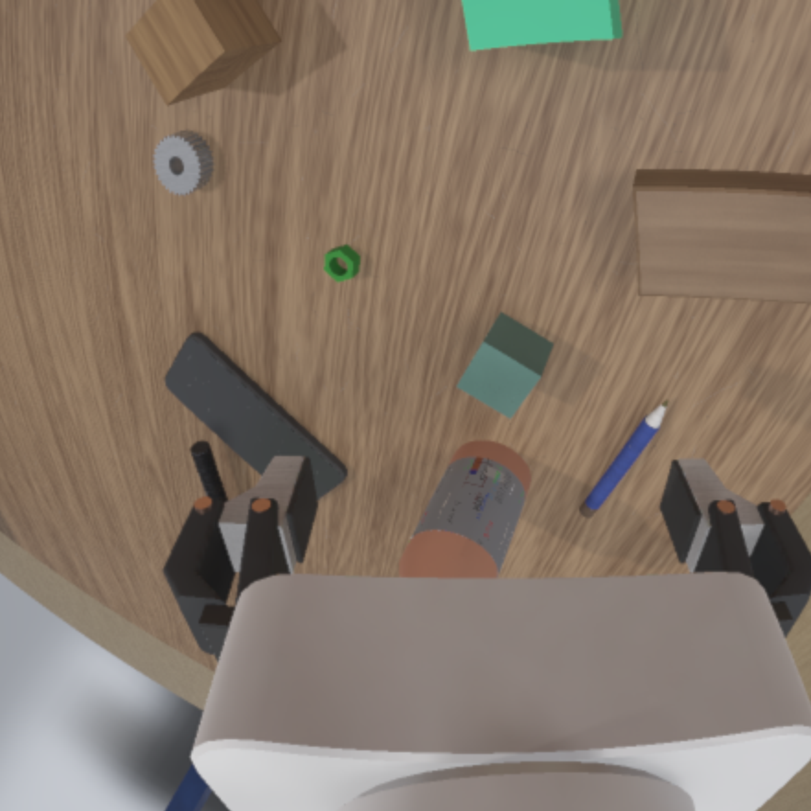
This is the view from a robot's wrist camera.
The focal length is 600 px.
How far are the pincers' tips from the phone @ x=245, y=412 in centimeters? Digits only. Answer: 26.7
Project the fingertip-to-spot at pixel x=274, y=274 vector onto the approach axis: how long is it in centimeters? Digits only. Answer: 18.2
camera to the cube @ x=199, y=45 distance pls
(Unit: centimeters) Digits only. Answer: 19.4
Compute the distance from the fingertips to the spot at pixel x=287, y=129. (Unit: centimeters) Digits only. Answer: 20.6
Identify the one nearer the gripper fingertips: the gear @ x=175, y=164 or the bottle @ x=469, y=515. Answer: bottle
